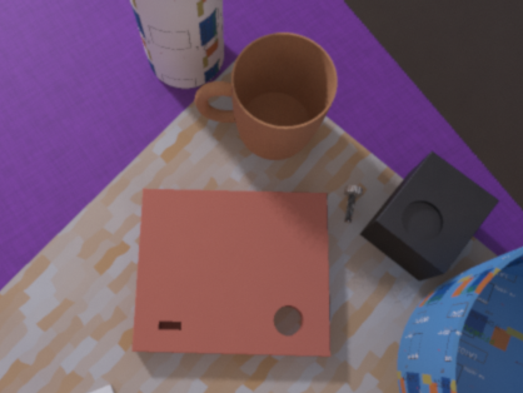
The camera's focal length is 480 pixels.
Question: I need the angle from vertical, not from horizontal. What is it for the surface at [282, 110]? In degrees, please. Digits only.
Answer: 90

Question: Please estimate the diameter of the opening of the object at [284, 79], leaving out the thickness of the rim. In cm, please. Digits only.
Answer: 7.0

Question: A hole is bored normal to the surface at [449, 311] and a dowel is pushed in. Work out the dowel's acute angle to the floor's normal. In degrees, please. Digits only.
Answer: 88

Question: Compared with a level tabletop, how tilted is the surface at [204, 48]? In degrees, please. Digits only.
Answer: 90

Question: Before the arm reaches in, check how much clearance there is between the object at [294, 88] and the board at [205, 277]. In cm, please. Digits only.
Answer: 2.9

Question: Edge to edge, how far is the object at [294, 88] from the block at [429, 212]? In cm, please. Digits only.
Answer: 7.5

